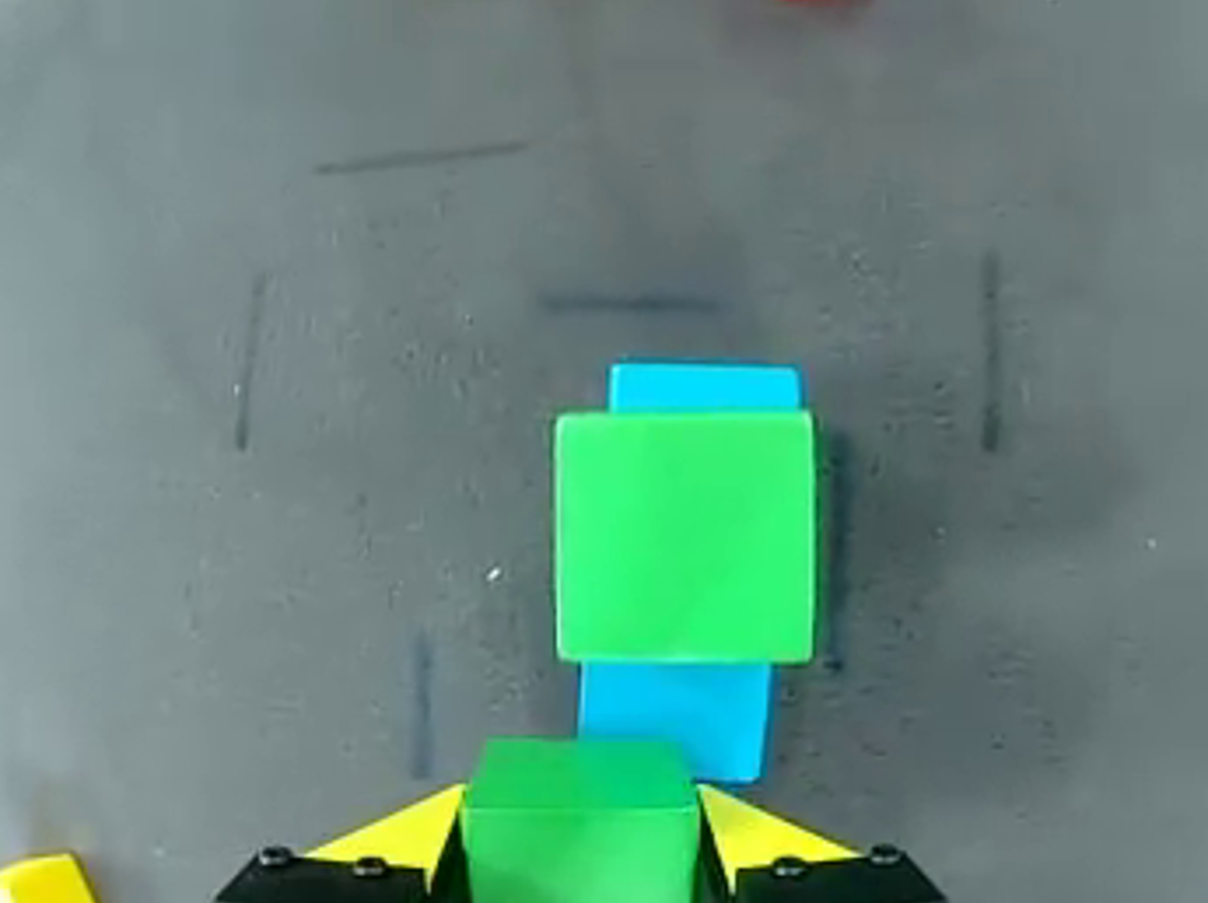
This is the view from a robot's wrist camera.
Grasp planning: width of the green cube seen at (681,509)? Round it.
approximately 3 centimeters
